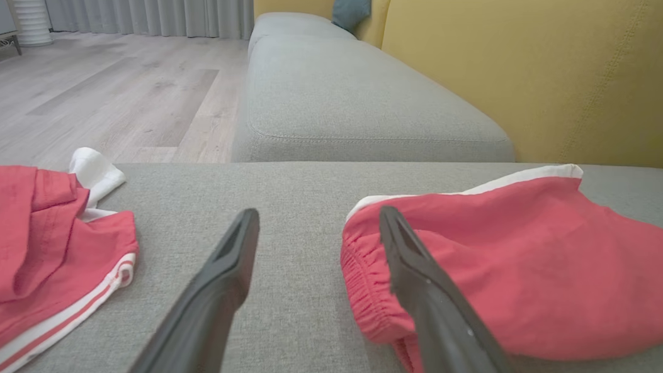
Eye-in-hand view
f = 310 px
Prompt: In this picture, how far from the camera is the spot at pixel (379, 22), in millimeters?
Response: around 1518 mm

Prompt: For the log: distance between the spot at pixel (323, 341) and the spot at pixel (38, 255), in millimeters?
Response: around 196 mm

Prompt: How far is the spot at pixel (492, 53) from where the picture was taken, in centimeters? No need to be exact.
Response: around 76 cm

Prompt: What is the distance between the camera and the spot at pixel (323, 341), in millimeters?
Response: around 178 mm

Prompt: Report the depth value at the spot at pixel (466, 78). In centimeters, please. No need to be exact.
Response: around 85 cm

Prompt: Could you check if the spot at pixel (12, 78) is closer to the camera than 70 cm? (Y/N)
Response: N

